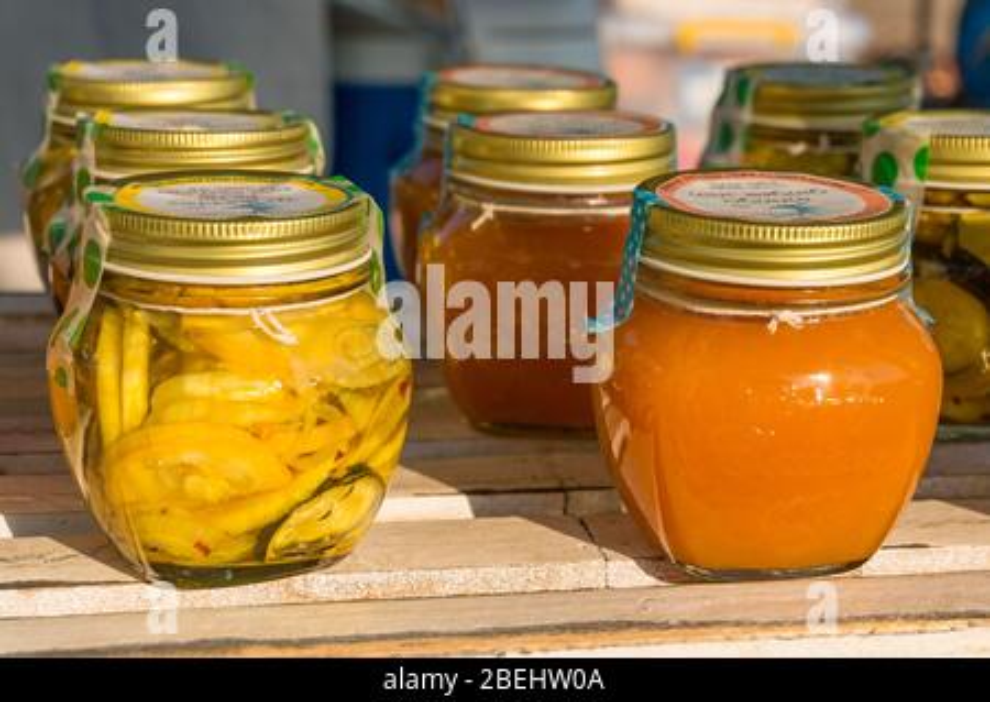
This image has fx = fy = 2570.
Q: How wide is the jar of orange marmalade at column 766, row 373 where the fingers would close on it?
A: 3.5 inches
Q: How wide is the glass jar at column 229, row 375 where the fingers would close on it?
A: 3.7 inches
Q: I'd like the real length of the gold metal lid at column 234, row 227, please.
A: 2.6 inches
